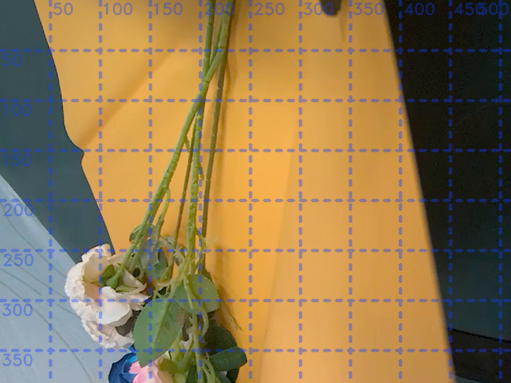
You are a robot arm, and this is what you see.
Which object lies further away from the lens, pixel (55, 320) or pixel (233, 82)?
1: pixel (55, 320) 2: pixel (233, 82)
1
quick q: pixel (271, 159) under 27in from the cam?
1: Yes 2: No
1
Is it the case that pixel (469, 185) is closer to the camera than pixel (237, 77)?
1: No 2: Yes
2
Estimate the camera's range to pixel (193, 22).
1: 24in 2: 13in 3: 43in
2
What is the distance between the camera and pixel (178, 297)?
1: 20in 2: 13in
2
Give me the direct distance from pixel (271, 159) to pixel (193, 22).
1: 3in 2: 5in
2
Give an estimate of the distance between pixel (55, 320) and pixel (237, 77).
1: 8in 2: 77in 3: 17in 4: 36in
3
